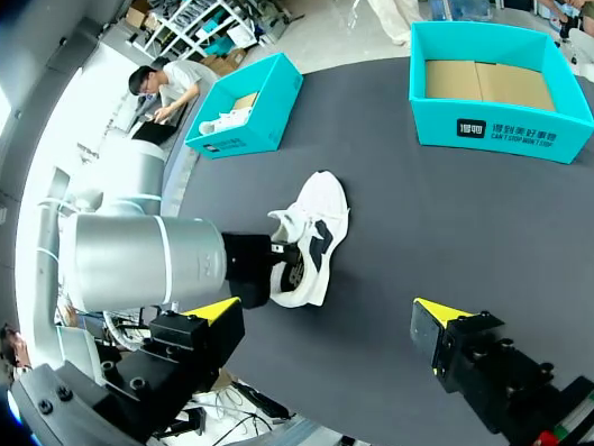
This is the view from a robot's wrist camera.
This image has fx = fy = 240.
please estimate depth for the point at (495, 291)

About 0.286 meters.

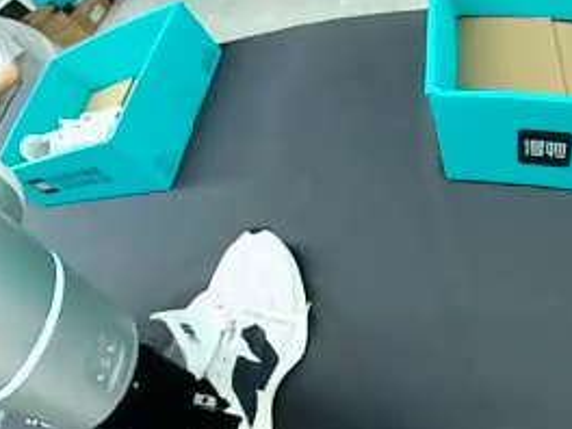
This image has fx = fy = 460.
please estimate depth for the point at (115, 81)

About 0.914 meters.

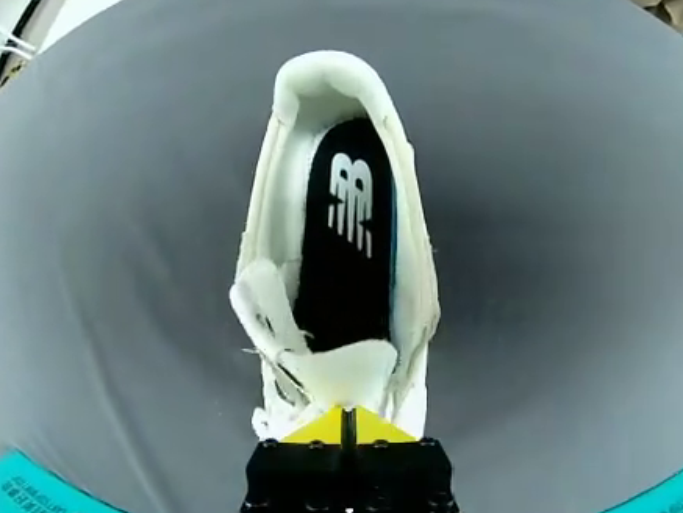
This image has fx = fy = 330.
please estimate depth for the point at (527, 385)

About 0.211 meters.

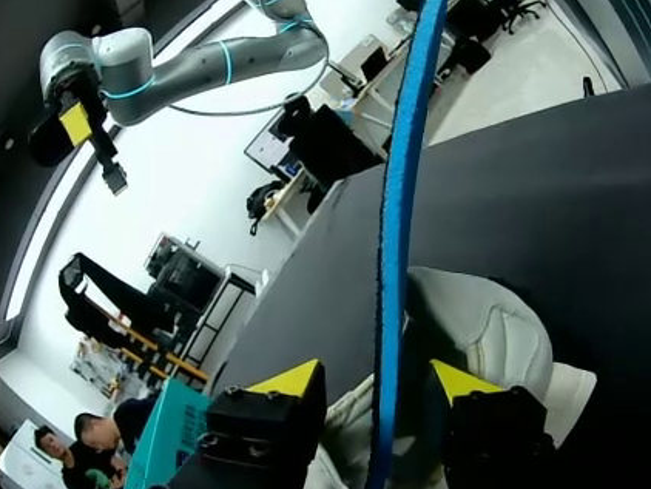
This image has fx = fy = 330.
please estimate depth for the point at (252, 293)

About 2.982 meters.

